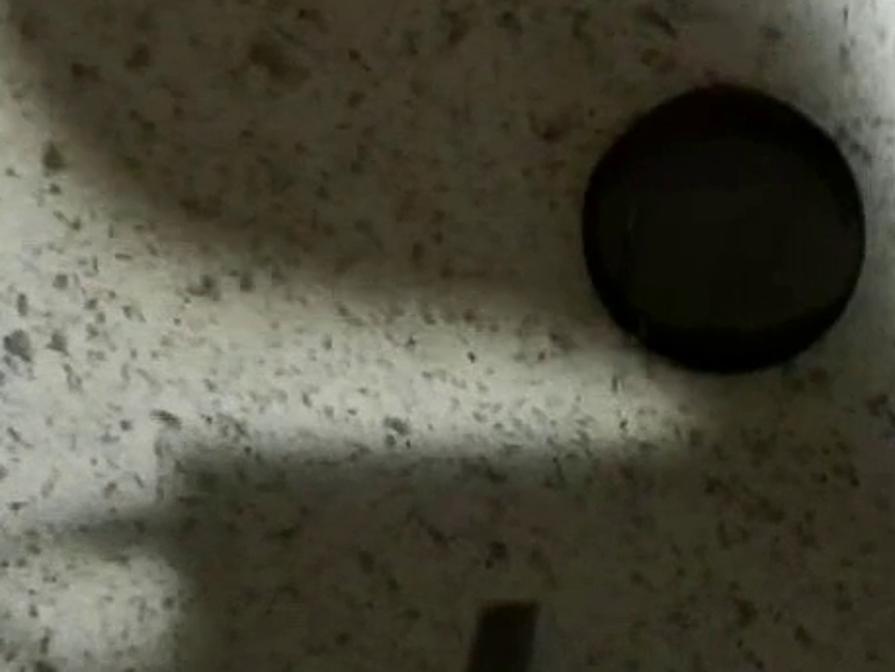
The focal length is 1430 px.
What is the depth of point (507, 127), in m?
0.400
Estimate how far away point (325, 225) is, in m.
0.417
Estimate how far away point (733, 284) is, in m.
0.405
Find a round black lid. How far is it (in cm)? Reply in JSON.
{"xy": [720, 188], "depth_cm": 39.6}
